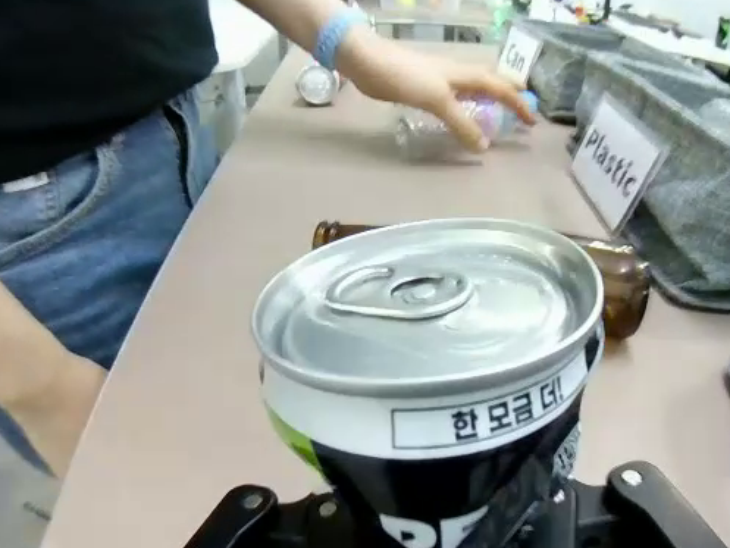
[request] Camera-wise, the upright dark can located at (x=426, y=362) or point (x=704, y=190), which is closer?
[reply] the upright dark can located at (x=426, y=362)
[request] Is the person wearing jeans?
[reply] Yes, the person is wearing blue jeans.
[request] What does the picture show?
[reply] A gripper holds a can over a table with bottles and labeled fabric bins, while a person reaches for a plastic bottle.
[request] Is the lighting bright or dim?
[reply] Bright
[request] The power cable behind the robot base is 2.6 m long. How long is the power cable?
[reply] 2.6 m
